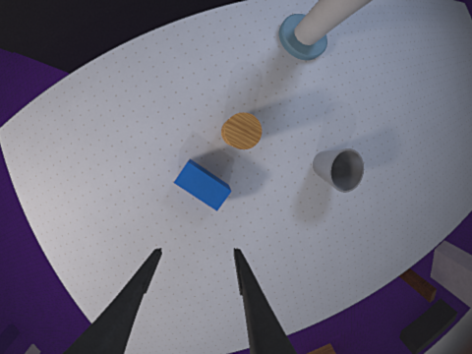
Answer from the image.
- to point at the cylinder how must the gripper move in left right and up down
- Slide 4.6 centimetres to the right and 7.0 centimetres up.
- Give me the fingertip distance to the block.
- My estimate: 21.4 centimetres.
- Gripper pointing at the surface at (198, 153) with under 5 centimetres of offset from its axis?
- Yes.
